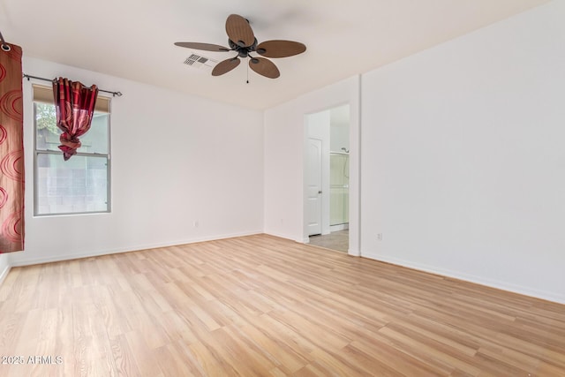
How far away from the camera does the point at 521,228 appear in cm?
267

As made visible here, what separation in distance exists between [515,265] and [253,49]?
11.8 ft

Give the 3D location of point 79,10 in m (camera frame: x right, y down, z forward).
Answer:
(-2.05, -1.81, 2.62)

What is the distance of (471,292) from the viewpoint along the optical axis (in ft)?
8.89

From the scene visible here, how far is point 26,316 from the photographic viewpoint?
2211mm

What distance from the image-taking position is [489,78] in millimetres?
2865

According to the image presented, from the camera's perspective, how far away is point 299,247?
15.5 feet

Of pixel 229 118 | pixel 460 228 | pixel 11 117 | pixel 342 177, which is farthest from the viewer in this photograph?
pixel 342 177

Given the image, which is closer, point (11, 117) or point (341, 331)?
point (341, 331)

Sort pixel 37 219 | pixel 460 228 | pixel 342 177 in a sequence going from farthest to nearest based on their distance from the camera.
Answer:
pixel 342 177 → pixel 37 219 → pixel 460 228

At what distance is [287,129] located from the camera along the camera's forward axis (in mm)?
5531

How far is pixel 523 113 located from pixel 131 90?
5.40 metres

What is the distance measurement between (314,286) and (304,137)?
3.08m

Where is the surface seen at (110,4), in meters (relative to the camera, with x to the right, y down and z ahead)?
(-1.68, -1.80, 2.53)

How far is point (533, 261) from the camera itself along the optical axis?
260 centimetres

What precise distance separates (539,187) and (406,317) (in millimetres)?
1906

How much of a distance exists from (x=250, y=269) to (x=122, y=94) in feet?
11.7

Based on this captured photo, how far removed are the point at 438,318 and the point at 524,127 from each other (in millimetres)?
2128

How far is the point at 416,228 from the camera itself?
3.47 meters

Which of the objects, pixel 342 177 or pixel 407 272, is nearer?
pixel 407 272

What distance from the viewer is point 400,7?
100 inches

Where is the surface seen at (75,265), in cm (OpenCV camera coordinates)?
(-291, 108, 363)
